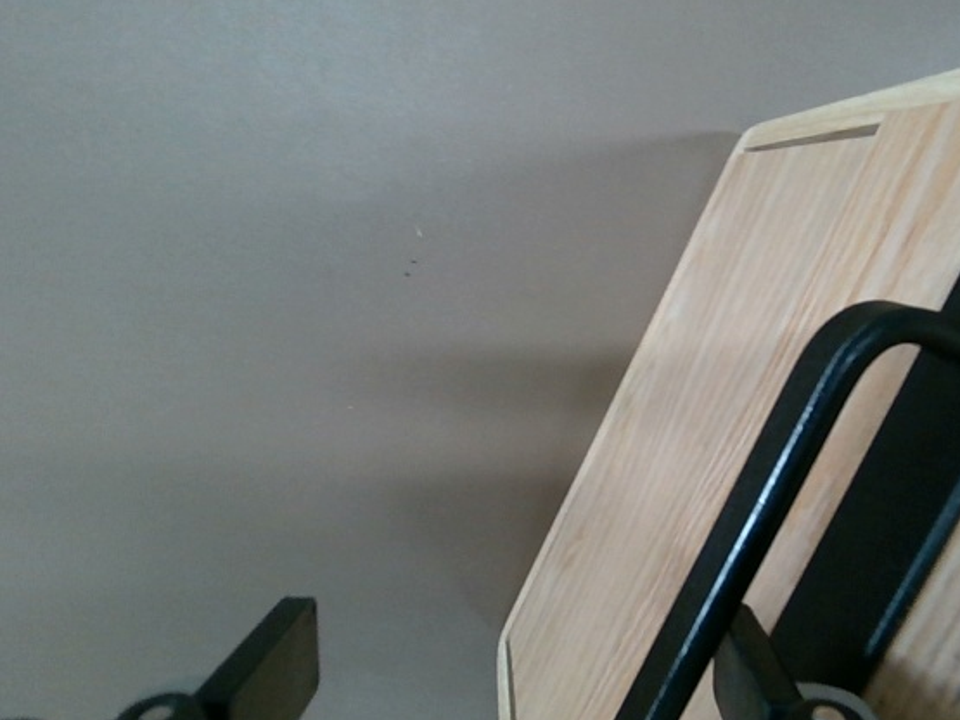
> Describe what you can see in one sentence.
A light wooden box-like object with a black bar handle rests on a plain grey surface, with the dark tips of my open gripper at the bottom edge.
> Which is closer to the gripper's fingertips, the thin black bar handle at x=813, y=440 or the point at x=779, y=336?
the thin black bar handle
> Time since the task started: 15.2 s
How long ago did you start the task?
I started the task 15.2 seconds ago.
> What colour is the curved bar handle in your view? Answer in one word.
Black
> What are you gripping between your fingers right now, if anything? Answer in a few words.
Nothing, the fingers are apart.
